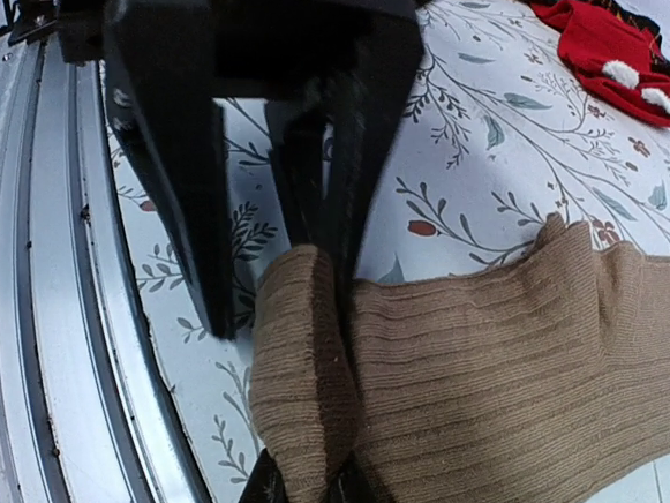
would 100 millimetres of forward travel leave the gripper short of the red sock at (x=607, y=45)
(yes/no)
yes

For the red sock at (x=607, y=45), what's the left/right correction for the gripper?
About 0.228 metres right.

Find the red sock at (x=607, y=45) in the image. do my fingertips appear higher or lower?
In the image, the fingertips appear lower than the red sock at (x=607, y=45).

